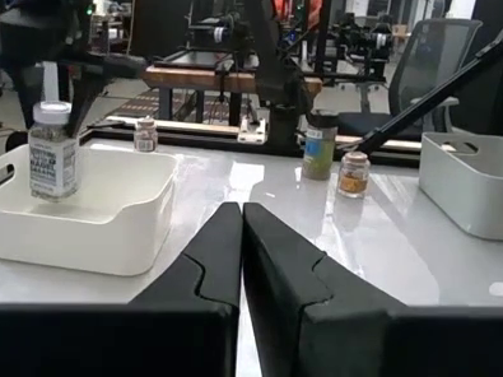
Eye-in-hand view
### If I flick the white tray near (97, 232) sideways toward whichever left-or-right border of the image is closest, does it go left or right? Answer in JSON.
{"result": "left"}

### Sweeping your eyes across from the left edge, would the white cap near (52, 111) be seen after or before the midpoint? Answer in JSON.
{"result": "before"}

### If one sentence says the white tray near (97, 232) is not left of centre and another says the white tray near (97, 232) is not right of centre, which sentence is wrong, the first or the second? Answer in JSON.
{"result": "the first"}

